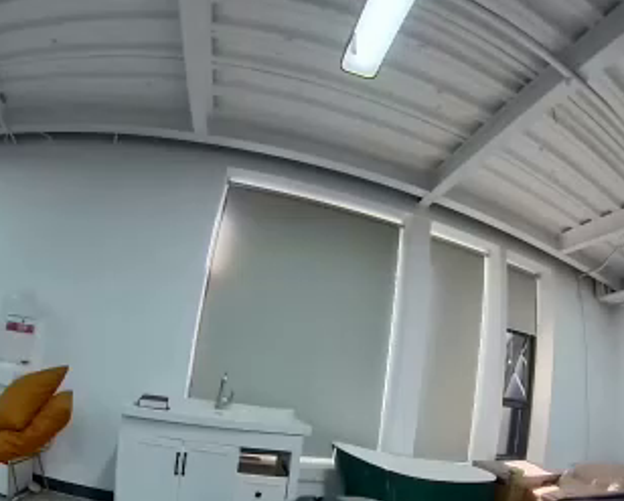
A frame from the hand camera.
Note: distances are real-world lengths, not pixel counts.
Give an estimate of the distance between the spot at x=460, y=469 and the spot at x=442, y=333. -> 118 centimeters
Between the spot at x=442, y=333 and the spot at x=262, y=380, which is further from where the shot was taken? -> the spot at x=442, y=333
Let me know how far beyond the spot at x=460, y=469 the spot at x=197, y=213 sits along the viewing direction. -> 68 centimeters
